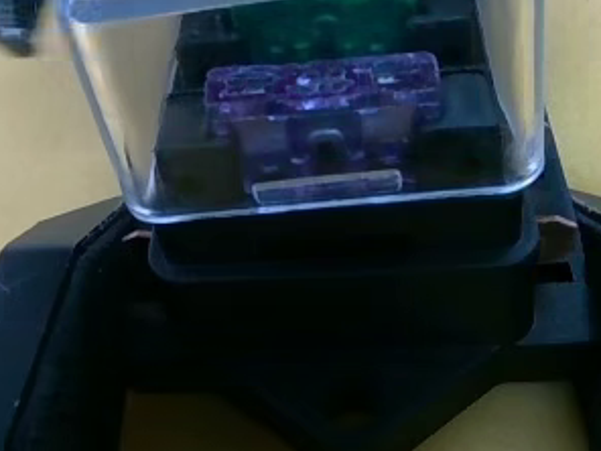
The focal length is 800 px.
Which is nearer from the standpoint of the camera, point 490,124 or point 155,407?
point 490,124

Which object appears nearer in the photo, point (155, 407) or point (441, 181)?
point (441, 181)

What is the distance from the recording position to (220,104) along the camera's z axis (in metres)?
0.07

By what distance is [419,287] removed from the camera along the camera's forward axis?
0.08 metres

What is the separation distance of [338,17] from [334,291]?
0.084 feet

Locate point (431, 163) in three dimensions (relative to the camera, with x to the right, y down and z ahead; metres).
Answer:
(0.012, -0.006, 0.074)

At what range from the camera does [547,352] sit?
0.08m

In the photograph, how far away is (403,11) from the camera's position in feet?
0.24

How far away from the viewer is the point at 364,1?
0.07 meters

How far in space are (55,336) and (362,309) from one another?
0.095ft

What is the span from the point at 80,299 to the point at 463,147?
3.8 centimetres

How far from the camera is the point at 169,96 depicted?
7.4cm

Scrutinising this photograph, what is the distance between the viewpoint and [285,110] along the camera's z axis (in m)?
0.07

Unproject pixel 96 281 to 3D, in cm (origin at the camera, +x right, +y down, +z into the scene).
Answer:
(-2.0, 0.5, 7.8)

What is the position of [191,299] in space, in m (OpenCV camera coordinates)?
(-0.011, 0.007, 0.080)

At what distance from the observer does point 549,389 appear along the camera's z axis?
0.09 m

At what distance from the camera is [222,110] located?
0.07 metres

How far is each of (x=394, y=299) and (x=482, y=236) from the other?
0.01 metres

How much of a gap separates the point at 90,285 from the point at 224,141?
1.9cm

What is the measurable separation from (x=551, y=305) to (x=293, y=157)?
31mm
